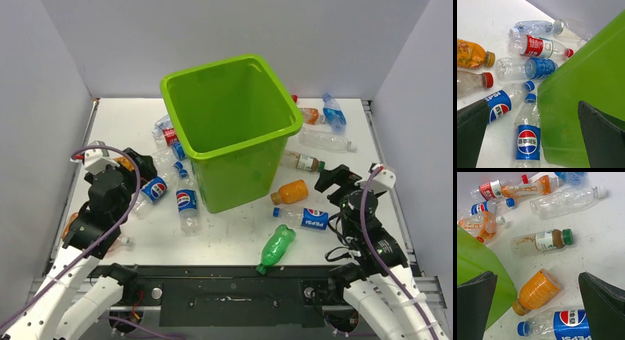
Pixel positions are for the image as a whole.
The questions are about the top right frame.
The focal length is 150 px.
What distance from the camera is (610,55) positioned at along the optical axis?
0.767ft

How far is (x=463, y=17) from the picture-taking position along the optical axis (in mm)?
434

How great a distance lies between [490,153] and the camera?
34.3cm

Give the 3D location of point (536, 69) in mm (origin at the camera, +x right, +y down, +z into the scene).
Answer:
(-12, -40, 422)

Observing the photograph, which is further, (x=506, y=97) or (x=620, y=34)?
(x=506, y=97)

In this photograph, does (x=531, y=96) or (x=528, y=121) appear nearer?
(x=528, y=121)

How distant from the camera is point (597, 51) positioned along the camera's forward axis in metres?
0.258

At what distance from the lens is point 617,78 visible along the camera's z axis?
0.730 ft

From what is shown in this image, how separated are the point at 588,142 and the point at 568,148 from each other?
0.219m

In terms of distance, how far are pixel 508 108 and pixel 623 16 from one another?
0.930 feet

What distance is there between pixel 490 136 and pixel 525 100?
5.03 inches

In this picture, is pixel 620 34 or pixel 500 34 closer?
pixel 620 34

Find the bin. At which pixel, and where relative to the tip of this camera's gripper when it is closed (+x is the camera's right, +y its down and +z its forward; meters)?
(614, 63), offset (0.118, -0.049, 0.079)

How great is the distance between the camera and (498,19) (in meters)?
0.493

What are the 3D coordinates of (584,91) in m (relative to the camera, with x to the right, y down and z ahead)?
(0.081, 0.015, 0.283)

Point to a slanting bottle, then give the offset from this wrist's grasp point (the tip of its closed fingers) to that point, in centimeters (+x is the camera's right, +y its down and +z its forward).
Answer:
(498, 105), offset (-8.6, 2.9, 18.8)

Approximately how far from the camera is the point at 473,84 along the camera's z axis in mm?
343

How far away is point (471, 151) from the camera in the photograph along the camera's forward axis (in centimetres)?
10.9

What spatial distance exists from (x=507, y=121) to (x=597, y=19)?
0.513m
